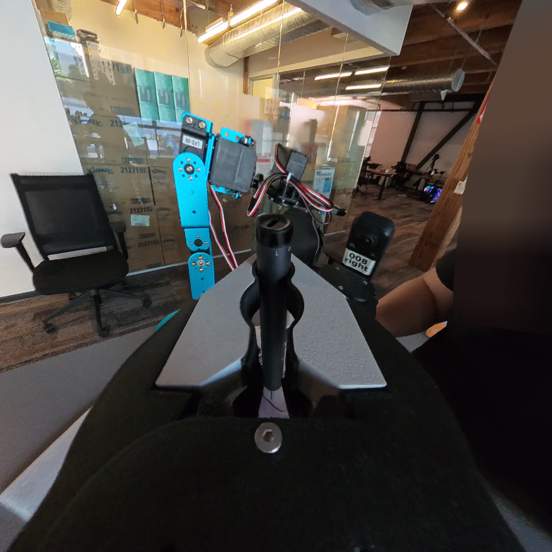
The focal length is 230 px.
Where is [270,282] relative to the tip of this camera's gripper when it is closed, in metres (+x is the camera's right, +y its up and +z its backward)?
(-0.002, -0.018, 0.039)

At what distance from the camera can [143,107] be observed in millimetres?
1840

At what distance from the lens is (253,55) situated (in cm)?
435.6

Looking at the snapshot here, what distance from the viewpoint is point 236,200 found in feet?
8.89

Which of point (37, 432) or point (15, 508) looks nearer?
point (15, 508)

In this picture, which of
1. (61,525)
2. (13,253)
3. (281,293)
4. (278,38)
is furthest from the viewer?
(278,38)

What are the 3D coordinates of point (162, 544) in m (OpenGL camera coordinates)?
(-0.018, -0.044, -0.038)

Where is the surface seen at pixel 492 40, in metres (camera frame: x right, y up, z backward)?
(3.542, 3.838, -3.782)

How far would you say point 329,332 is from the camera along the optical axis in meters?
0.08

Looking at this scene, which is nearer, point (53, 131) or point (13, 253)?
point (53, 131)

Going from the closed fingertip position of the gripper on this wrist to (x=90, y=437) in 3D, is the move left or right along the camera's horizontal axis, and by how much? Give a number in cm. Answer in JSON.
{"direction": "left", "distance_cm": 4.2}

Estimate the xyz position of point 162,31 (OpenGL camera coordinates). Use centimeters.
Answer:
(-187.7, 406.1, -384.2)

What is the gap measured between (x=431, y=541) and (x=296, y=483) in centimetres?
2.3

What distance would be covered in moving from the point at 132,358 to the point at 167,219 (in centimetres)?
258.4

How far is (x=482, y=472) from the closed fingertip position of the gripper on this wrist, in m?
0.38

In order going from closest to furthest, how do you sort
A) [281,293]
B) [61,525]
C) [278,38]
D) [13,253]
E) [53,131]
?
1. [61,525]
2. [281,293]
3. [53,131]
4. [13,253]
5. [278,38]

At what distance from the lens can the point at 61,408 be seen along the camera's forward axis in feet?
0.96

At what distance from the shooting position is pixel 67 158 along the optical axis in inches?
65.98

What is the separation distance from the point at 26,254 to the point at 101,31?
3.71m

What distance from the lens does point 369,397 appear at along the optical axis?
0.06m

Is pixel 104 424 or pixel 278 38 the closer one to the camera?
pixel 104 424

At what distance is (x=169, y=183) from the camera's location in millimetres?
2210

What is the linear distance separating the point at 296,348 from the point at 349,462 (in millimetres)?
33

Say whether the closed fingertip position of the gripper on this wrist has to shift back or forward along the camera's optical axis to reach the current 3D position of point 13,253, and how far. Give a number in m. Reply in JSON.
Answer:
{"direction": "forward", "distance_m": 1.600}

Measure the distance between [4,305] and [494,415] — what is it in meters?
2.89

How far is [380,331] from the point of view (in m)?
0.08

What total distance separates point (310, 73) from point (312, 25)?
455 millimetres
